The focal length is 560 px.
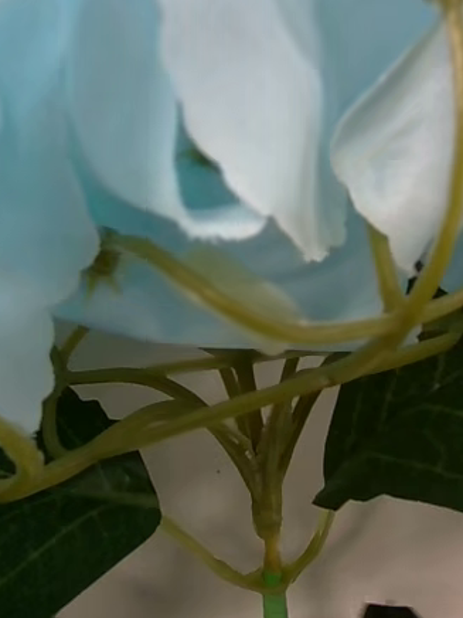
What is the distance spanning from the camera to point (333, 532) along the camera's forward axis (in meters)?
0.111

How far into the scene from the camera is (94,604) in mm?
105

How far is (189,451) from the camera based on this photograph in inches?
4.20

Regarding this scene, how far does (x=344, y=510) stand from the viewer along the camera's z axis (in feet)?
0.363

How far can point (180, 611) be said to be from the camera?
107 mm

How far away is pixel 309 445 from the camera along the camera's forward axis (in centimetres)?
10.9

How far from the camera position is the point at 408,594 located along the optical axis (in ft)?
0.369

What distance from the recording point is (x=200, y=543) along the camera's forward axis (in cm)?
10.7

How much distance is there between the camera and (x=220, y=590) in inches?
4.25
